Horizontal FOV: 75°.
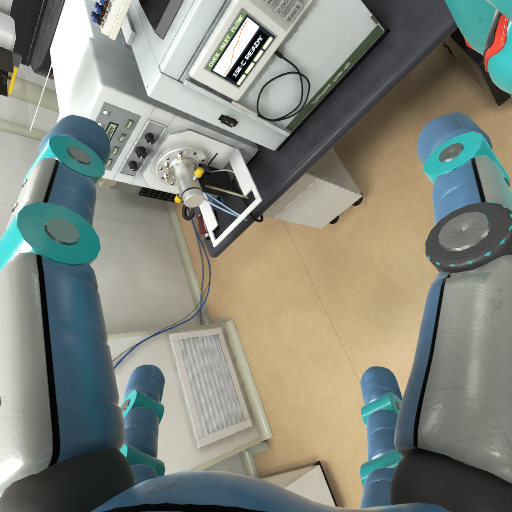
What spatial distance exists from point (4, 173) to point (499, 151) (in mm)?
2775

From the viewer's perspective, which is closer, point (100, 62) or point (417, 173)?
point (100, 62)

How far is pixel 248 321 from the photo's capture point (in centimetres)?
228.0

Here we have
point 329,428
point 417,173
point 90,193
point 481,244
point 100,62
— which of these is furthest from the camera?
point 329,428

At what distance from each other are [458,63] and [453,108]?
0.19 m

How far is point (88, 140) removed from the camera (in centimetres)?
8.6

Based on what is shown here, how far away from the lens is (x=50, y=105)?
240.2 cm

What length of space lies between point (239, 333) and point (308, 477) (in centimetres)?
96.2

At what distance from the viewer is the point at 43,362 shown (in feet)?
0.15

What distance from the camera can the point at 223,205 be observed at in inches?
45.81

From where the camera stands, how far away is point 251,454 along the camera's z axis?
7.145 ft

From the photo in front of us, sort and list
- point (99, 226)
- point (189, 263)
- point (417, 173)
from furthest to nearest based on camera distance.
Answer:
point (189, 263) → point (99, 226) → point (417, 173)

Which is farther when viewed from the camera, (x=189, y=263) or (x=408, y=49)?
(x=189, y=263)

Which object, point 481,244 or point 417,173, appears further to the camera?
point 417,173

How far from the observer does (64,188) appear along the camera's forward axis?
2.73 inches

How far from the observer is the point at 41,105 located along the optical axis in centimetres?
237.8

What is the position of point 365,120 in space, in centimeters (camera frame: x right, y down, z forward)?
(57.7, -71.3, 176.6)

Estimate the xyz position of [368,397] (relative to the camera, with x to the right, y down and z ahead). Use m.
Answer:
(0.046, 0.058, 0.138)

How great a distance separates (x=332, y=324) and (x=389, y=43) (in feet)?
4.38

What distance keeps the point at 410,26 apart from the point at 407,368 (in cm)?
133.4

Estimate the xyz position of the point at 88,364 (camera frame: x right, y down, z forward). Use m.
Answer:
(-0.024, 0.016, 0.049)

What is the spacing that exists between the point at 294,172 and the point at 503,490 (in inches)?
41.72

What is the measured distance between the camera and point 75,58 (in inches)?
37.70
